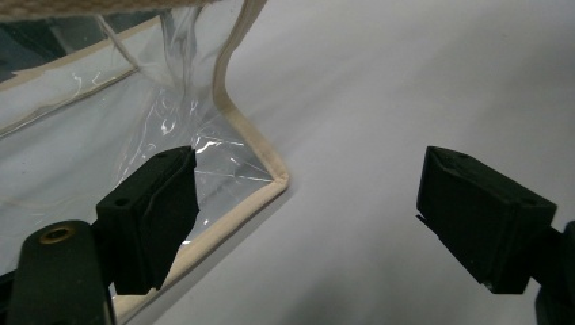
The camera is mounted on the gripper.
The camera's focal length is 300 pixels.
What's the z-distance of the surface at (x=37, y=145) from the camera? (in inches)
9.6 in

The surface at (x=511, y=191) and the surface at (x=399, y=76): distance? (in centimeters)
20.1 cm

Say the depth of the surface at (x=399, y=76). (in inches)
9.8 in

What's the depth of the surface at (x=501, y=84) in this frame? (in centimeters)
22.6 cm

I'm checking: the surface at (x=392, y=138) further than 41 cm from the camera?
no

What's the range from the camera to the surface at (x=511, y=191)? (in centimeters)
7.0 cm

